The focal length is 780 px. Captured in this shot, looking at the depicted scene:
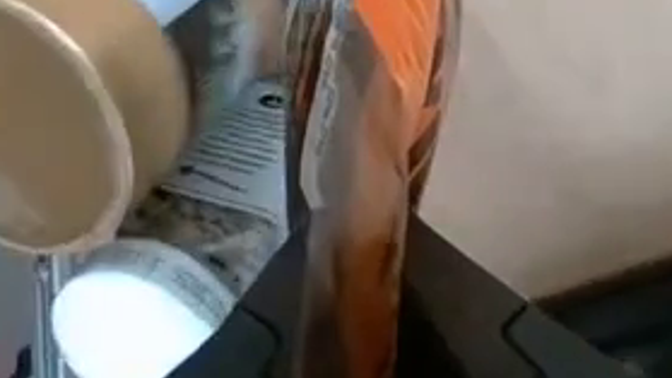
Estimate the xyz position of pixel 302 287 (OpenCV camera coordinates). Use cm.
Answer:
(-0.3, 0.9, 7.7)

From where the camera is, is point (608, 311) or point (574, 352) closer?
point (574, 352)

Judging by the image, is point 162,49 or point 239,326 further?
point 162,49

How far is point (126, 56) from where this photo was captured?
138 millimetres

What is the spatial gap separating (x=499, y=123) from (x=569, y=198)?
3.1 centimetres

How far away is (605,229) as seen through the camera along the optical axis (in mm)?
243

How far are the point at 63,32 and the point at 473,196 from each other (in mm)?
151

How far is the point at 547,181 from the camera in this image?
0.240 metres

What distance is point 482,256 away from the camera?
26.1 centimetres

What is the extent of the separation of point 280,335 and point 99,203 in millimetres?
88

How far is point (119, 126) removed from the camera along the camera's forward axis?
13.6 centimetres

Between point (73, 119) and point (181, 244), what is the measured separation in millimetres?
37

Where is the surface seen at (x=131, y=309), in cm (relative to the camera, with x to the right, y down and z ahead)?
(-4.2, 2.4, 15.9)

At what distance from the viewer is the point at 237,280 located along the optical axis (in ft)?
0.541

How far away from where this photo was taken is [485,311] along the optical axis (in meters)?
0.075

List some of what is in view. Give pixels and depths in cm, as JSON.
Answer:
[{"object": "tan-topped jar", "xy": [8, 116], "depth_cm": 14.4}, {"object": "white-topped jar", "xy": [121, 333], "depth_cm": 16.4}]

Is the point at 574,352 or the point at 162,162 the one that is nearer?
the point at 574,352

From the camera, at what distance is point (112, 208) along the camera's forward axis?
0.146 meters
